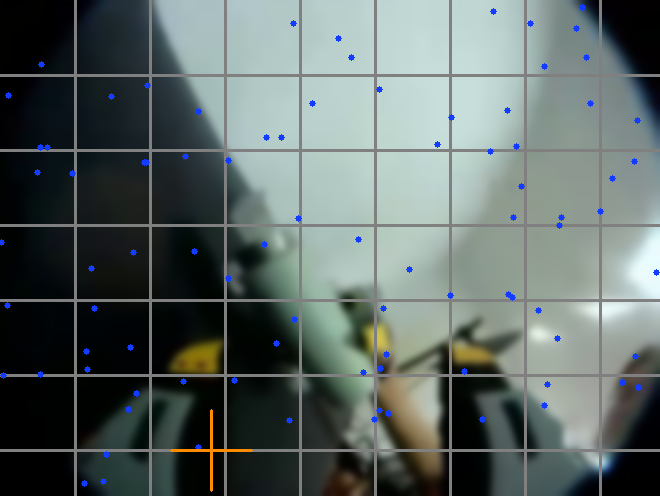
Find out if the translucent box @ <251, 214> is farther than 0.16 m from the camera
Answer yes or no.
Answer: Yes
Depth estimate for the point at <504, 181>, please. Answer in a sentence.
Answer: It's 1.356 m away.
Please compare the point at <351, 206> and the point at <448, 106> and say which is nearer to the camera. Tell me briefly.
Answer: The point at <448, 106>, I think.
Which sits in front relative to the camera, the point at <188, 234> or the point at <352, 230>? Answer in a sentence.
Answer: Pretty sure it's the point at <188, 234>.
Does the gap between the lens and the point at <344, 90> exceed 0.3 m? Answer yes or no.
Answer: Yes
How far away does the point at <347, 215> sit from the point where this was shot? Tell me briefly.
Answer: 0.962 m.
